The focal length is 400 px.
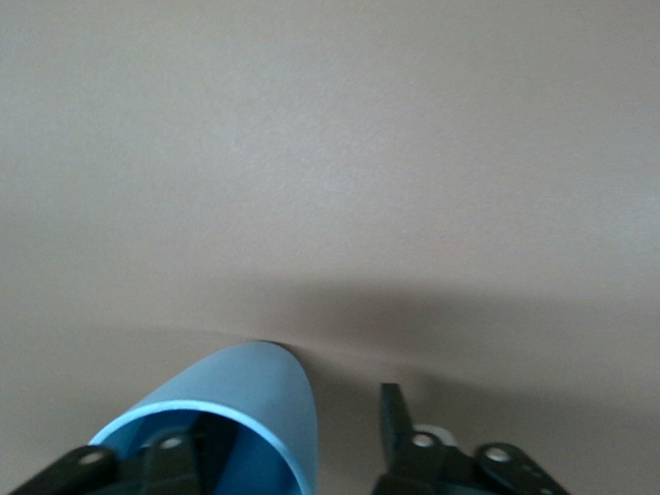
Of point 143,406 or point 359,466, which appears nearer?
point 143,406

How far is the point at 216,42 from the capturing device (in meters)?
0.216

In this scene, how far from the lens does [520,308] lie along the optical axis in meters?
0.221

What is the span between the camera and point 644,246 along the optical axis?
0.705 feet

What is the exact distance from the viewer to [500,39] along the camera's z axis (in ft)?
0.680

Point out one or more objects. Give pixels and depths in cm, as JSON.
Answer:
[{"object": "blue cup", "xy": [249, 414], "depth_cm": 13.1}]

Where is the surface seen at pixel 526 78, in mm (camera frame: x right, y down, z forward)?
(102, -91, 208)

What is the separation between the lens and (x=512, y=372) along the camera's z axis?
0.225 m

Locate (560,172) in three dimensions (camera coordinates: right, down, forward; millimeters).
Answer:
(122, -42, 213)

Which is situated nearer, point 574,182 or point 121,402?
point 574,182

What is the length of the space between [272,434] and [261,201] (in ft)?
0.431

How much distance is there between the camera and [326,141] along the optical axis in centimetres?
21.8

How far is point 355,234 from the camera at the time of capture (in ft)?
0.729

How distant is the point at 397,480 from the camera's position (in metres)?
0.090

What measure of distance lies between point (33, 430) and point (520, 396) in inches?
11.42

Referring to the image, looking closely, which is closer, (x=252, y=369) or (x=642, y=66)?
(x=252, y=369)

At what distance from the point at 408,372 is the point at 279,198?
0.123 m

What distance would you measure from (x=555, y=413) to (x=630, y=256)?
3.82 inches
